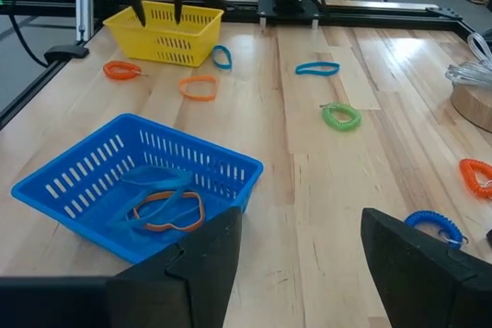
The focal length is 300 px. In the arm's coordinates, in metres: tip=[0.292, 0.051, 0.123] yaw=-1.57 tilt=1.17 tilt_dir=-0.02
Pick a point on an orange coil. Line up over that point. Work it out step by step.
Orange coil: pixel (470, 165)
Where the gripper would land: below the picture
Offset right in the picture ≈ 0.210 m
Offset up in the picture ≈ 0.175 m
Picture right, in the arm's axes = (cos(yaw), sin(yaw)) = (cos(-1.57), sin(-1.57)) = (0.001, -1.000)
Picture up, in the arm's axes = (-sin(yaw), cos(yaw)) = (1.000, 0.001)
Move = offset right * picture right + offset up * picture up = 0.210 * (0.001, -1.000) + 0.175 * (1.000, 0.001) = (0.175, -0.210) m
Target = tip + move = (0.292, 0.051) + (0.175, -0.210) = (0.467, -0.159) m
Length of the move = sqrt(0.175^2 + (-0.210)^2) = 0.273 m
Lined up before the move (within 0.02 m)? 0.273 >= 0.02, so no
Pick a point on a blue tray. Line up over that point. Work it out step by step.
Blue tray: pixel (75, 189)
Where the gripper would land: below the picture
Offset right in the picture ≈ -0.181 m
Offset up in the picture ≈ 0.103 m
Picture right, in the arm's axes = (cos(yaw), sin(yaw)) = (cos(-1.57), sin(-1.57)) = (0.001, -1.000)
Picture up, in the arm's axes = (-sin(yaw), cos(yaw)) = (1.000, 0.001)
Move = offset right * picture right + offset up * picture up = -0.181 * (0.001, -1.000) + 0.103 * (1.000, 0.001) = (0.103, 0.181) m
Target = tip + move = (0.292, 0.051) + (0.103, 0.181) = (0.395, 0.232) m
Length of the move = sqrt(0.103^2 + 0.181^2) = 0.208 m
Lined up before the move (within 0.02 m)? 0.208 >= 0.02, so no
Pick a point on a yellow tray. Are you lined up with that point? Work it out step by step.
Yellow tray: pixel (167, 42)
Where the gripper would land: below the picture
Offset right in the picture ≈ -0.175 m
Offset up in the picture ≈ 0.383 m
Picture right, in the arm's axes = (cos(yaw), sin(yaw)) = (cos(-1.57), sin(-1.57)) = (0.001, -1.000)
Picture up, in the arm's axes = (-sin(yaw), cos(yaw)) = (1.000, 0.001)
Move = offset right * picture right + offset up * picture up = -0.175 * (0.001, -1.000) + 0.383 * (1.000, 0.001) = (0.383, 0.175) m
Target = tip + move = (0.292, 0.051) + (0.383, 0.175) = (0.675, 0.226) m
Length of the move = sqrt(0.383^2 + 0.175^2) = 0.421 m
Lined up (within 0.02 m)? 0.421 >= 0.02, so no
